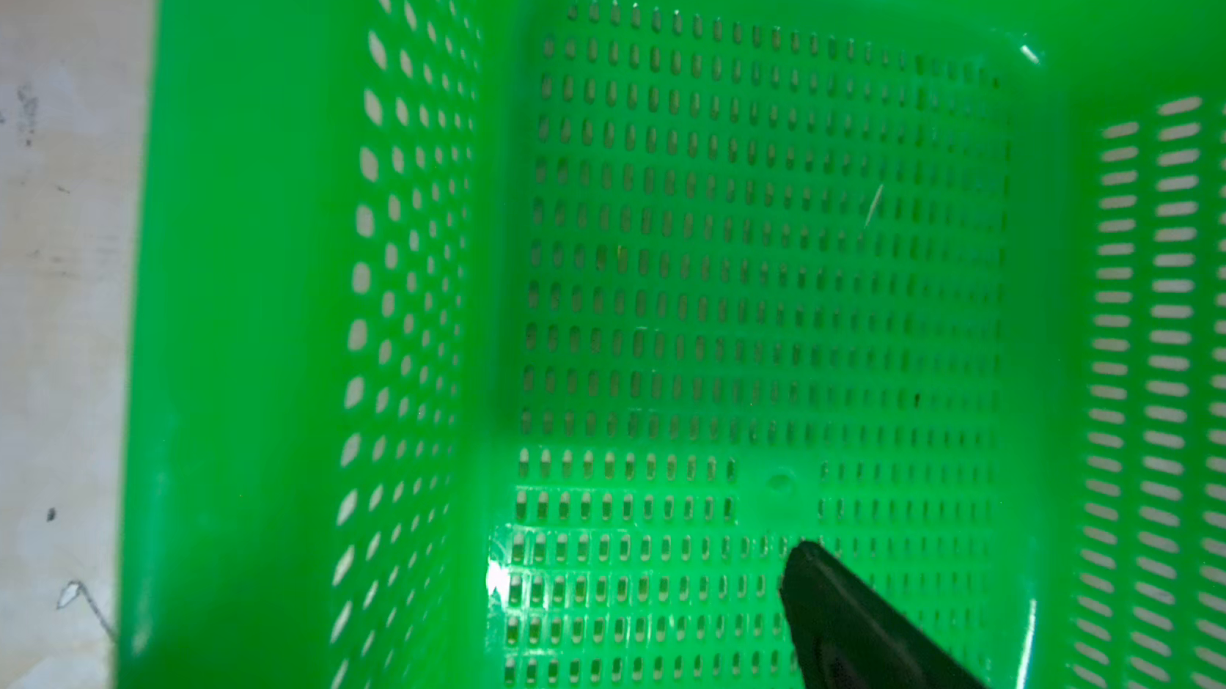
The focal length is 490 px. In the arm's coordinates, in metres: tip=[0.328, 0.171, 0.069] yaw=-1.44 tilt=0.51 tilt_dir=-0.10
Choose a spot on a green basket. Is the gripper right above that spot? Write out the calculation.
Green basket: at (699, 223)
Going straight down, the gripper lands at: (519, 479)
Error right in the image: about 0.057 m
Error up in the image: about 0.071 m
Image right, in the arm's axes = (cos(yaw), sin(yaw)) = (cos(-1.44), sin(-1.44)) = (0.130, -0.991)
Image up, in the arm's axes = (-sin(yaw), cos(yaw)) = (0.991, 0.130)
Move = error right * image right + error up * image up = 0.057 * (0.130, -0.991) + 0.071 * (0.991, 0.130) = (0.078, -0.047) m
Target = tip + move = (0.328, 0.171) + (0.078, -0.047) = (0.406, 0.124) m
Length of the move = sqrt(0.078^2 + (-0.047)^2) = 0.091 m
Lined up (within 0.02 m)? 0.091 >= 0.02, so no
